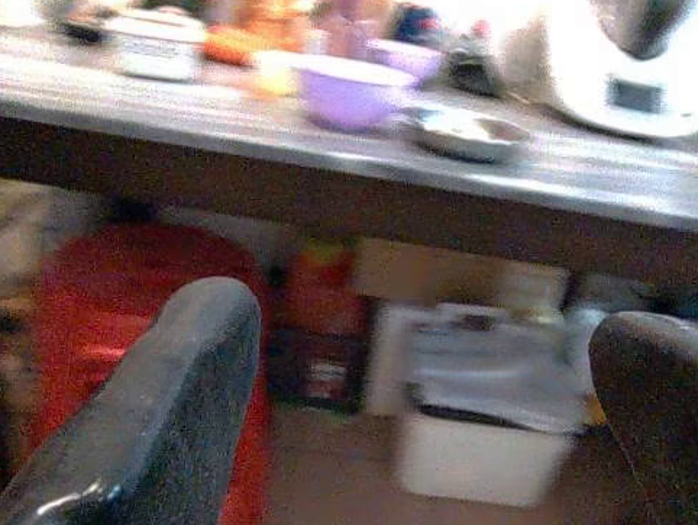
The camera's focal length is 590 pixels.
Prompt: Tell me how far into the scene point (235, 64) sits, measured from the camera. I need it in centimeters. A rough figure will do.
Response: 95 cm

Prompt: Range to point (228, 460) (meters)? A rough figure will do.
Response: 0.09 m

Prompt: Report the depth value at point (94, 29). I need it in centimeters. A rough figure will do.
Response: 91 cm

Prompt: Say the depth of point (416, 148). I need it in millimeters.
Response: 658 mm

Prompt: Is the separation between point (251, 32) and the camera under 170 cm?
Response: yes

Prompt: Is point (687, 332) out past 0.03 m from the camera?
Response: yes

